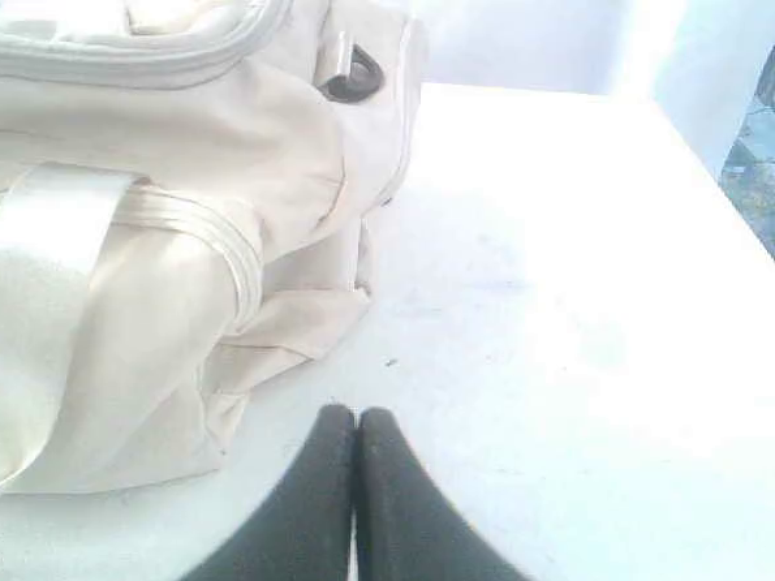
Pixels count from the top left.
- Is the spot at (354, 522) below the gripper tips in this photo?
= yes
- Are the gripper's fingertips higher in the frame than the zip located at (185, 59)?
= no
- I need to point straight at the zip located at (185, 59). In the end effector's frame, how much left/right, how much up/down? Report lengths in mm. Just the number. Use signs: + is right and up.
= -62, 67
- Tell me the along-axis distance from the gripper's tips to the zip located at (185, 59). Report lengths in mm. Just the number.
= 157
